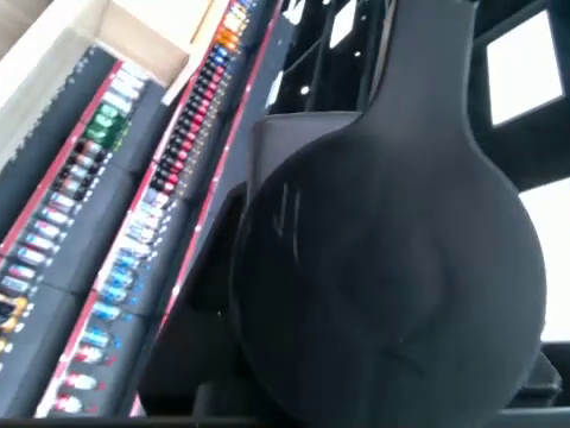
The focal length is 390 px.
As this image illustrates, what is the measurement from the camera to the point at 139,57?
2.362 ft

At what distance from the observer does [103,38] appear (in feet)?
2.294

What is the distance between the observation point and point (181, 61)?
71.4 centimetres

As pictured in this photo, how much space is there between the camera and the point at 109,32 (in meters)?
0.686

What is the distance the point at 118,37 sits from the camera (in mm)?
693

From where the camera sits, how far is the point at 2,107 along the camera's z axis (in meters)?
0.413
